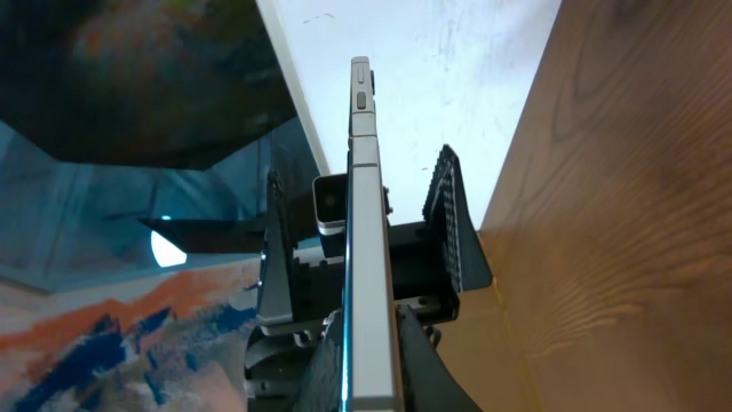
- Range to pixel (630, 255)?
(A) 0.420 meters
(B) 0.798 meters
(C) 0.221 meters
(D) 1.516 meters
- A
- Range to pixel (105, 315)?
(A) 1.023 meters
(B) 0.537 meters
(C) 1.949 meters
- A
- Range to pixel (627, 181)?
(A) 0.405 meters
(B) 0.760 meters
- A
